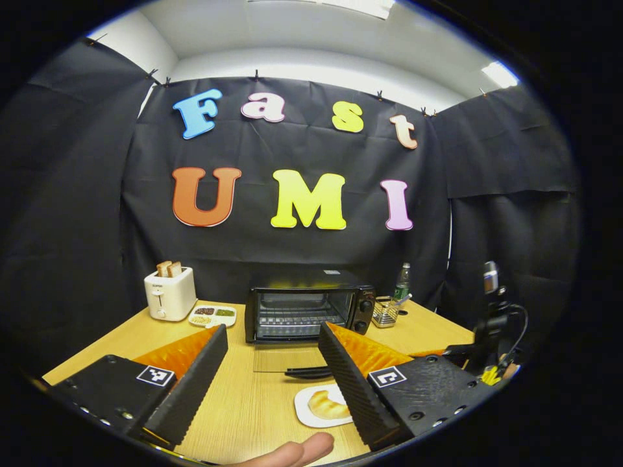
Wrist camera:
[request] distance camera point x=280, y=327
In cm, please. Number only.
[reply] 48
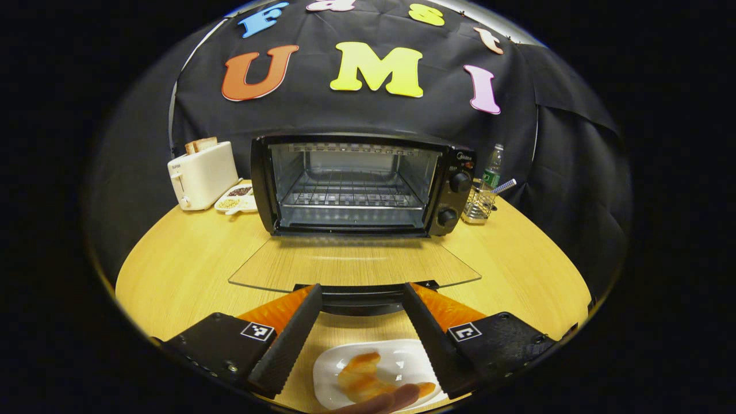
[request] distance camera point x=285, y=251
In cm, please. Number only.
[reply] 27
